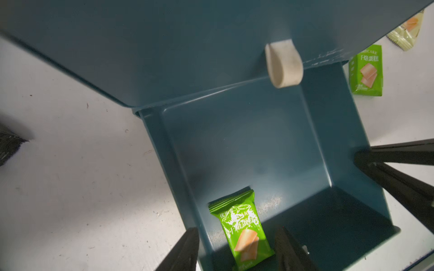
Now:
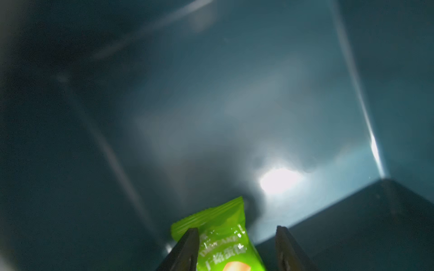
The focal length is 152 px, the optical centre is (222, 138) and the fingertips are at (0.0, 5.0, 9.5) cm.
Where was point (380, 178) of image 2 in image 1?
[330, 186]
